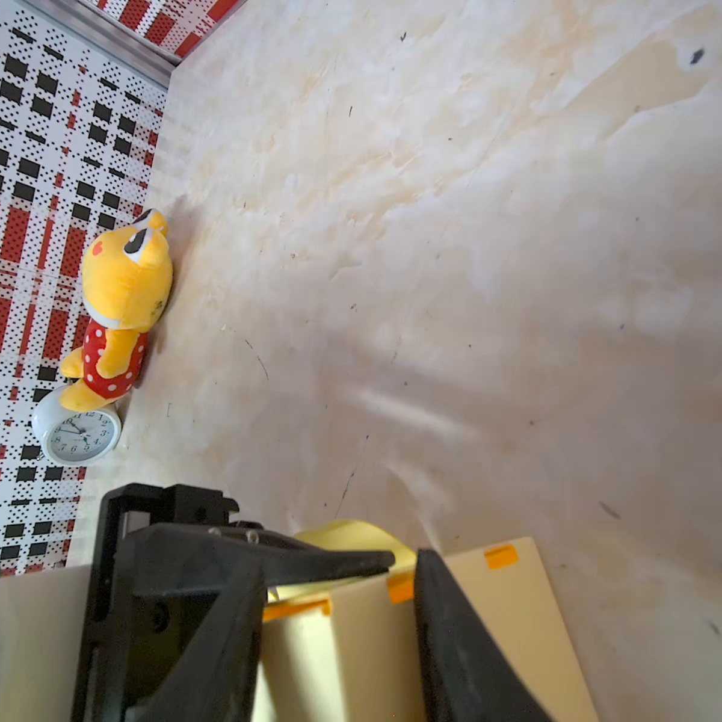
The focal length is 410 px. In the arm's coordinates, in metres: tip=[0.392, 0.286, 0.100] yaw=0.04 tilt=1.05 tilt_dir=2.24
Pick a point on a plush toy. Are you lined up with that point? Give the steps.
Plush toy: at (125, 269)
Going straight down, the gripper lands at: (331, 583)
Offset right in the image ≈ -0.311 m
Offset up in the image ≈ 0.212 m
Image right, in the arm's axes = (cos(yaw), sin(yaw)) = (cos(0.04), sin(0.04)) = (0.999, 0.040)
Image up, in the arm's axes = (-sin(yaw), cos(yaw)) = (-0.040, 0.999)
Move = offset right * image right + offset up * image up = -0.311 * (0.999, 0.040) + 0.212 * (-0.040, 0.999) = (-0.319, 0.199) m
New position = tip + move = (0.392, 0.286) + (-0.319, 0.199) = (0.073, 0.485) m
Distance to move = sqrt((-0.319)^2 + 0.199^2) = 0.376 m
Lined up (within 0.02 m)? 0.376 >= 0.02, so no
